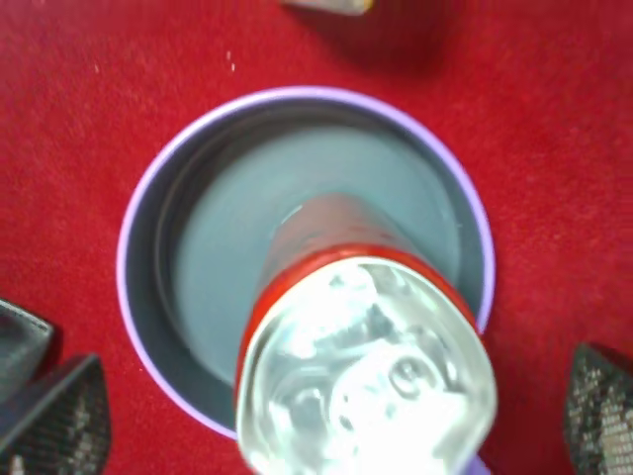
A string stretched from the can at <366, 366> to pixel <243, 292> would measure 16 cm.
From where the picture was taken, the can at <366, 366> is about 12 cm away.
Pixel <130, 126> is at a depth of 26 cm.
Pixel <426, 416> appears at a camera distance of 12 cm.
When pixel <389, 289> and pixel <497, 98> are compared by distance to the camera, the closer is pixel <389, 289>.
